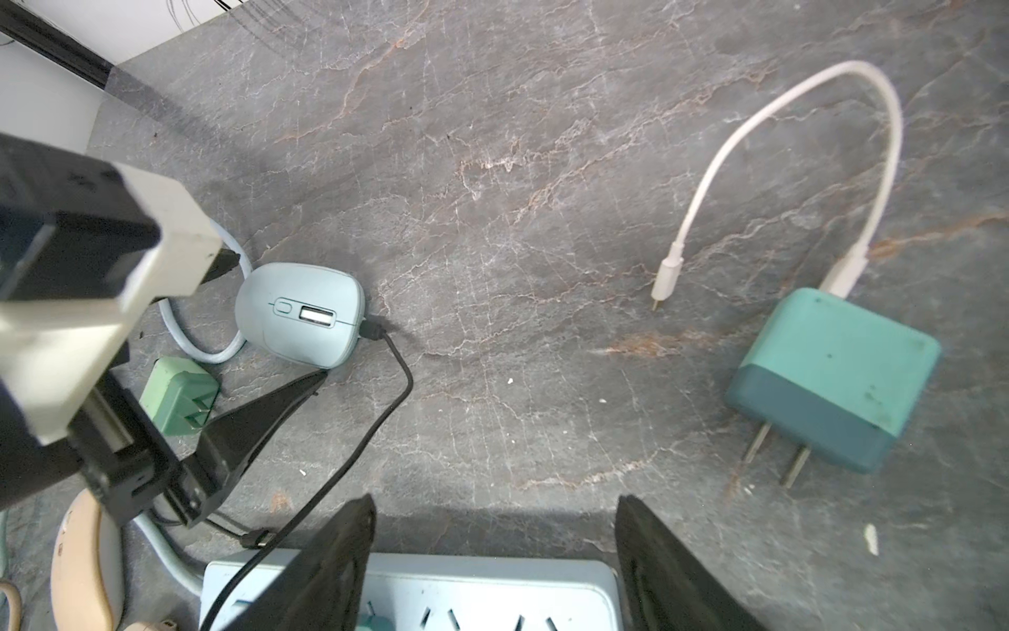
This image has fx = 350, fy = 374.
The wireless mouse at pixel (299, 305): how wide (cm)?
5.5 cm.
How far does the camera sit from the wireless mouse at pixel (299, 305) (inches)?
8.3 in.
